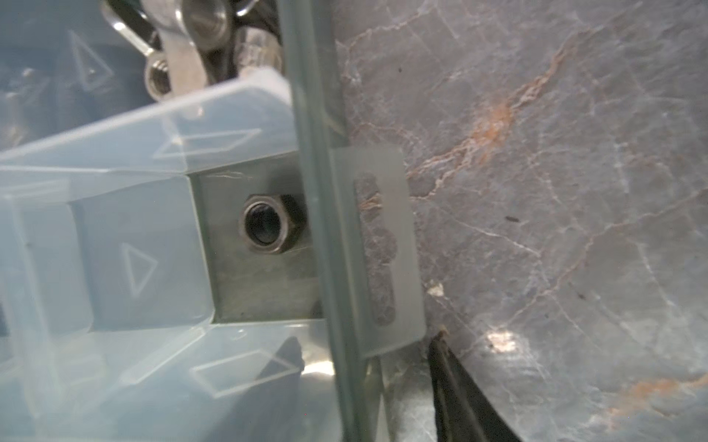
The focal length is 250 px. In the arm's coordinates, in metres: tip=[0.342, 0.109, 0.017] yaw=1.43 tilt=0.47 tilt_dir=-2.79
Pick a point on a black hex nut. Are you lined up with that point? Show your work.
Black hex nut: pixel (268, 224)
Spot straight below the gripper: (364, 342)
Gap right in the picture ≈ -0.039 m
Gap up in the picture ≈ 0.045 m
Picture right, in the arm's axes = (cos(yaw), sin(yaw)) = (cos(1.43), sin(1.43)) = (0.140, 0.990)
Picture up, in the arm's axes = (-sin(yaw), cos(yaw)) = (-0.990, 0.140)
Move = gap right * picture right + gap up * picture up = -0.039 * (0.140, 0.990) + 0.045 * (-0.990, 0.140) = (-0.050, -0.032) m
Target = tip + move = (0.342, 0.109) + (-0.050, -0.032) = (0.292, 0.077) m
Distance to move = sqrt((-0.050)^2 + (-0.032)^2) = 0.059 m
Lined up (within 0.02 m)? 0.059 >= 0.02, so no
